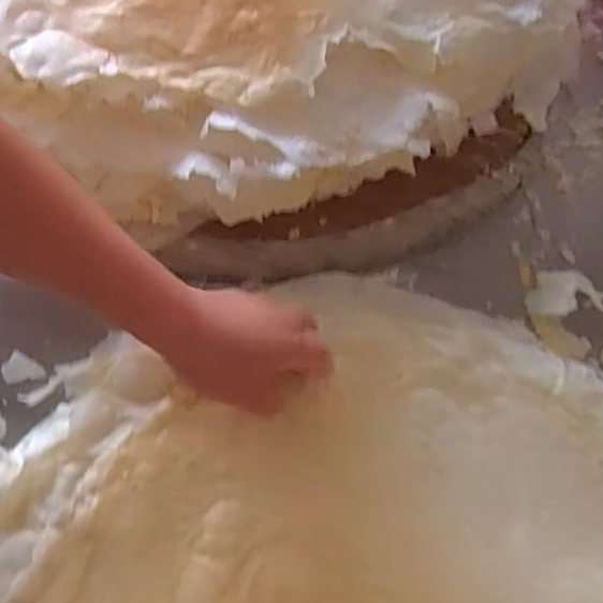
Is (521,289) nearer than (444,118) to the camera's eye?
No

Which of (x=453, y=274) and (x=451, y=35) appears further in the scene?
(x=453, y=274)

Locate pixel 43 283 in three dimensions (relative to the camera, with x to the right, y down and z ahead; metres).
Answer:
(-0.148, -0.009, 0.380)

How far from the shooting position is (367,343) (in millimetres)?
561

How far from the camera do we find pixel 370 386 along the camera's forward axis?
55.8 cm

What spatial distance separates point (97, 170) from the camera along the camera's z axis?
487 millimetres

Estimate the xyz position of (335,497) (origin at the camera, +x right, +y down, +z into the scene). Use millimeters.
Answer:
(17, 136, 544)

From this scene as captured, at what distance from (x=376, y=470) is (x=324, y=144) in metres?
0.24

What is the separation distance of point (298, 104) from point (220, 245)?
0.13m

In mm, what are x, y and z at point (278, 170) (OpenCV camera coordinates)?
(-17, -93, 487)

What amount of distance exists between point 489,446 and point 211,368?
23.5cm

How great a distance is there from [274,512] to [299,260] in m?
0.19

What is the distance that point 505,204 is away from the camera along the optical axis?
2.038ft

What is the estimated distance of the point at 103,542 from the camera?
19.68 inches

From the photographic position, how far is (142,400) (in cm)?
52.2

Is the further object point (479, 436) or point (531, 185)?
point (531, 185)

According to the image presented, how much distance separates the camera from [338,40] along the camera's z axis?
0.52m

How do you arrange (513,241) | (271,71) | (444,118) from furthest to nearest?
1. (513,241)
2. (444,118)
3. (271,71)

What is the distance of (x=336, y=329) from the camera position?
0.56 m

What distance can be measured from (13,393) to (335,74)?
348 mm

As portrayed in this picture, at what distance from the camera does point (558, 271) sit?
63.4cm

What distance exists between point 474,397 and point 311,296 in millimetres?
138

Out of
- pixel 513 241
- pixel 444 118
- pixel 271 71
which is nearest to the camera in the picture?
pixel 271 71
